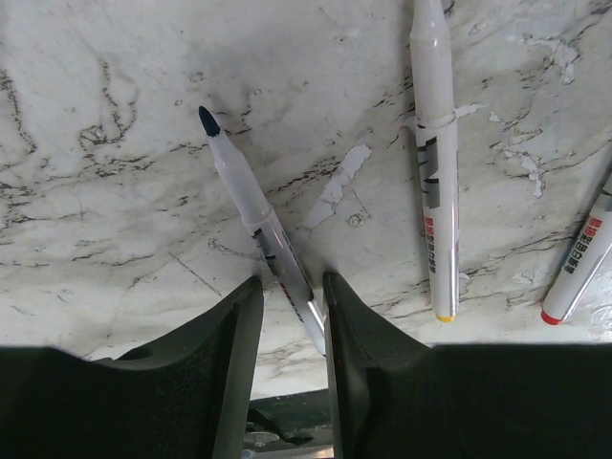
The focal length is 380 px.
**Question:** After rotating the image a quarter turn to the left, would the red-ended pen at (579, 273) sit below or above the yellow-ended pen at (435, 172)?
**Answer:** above

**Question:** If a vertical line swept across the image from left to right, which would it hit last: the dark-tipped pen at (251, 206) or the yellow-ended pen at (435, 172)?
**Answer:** the yellow-ended pen

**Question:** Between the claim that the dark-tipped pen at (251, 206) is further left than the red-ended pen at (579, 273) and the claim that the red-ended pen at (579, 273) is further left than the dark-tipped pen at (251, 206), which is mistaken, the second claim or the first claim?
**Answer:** the second claim

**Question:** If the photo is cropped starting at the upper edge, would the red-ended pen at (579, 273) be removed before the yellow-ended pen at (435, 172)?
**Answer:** no

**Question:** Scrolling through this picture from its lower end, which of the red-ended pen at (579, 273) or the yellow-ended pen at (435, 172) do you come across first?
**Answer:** the red-ended pen

